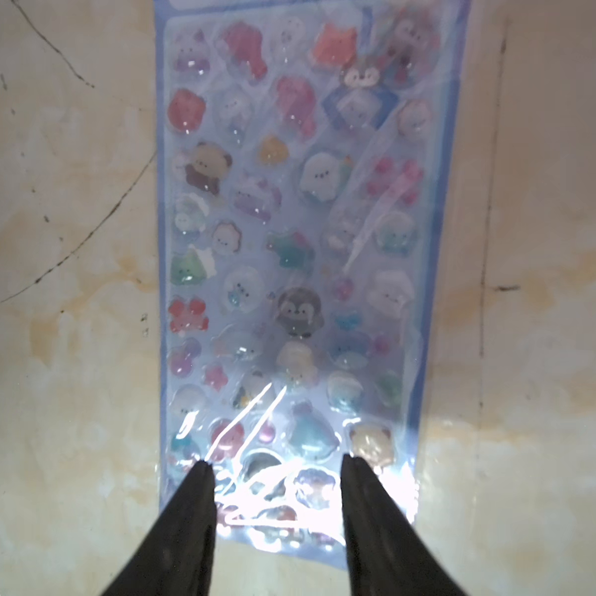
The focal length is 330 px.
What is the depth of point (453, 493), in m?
0.111
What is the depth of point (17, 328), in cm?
15.0
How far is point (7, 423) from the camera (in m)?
0.160
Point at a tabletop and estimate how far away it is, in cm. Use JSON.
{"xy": [587, 310], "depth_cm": 9.4}
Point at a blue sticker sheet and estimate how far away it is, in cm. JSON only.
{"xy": [304, 233], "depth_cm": 11.1}
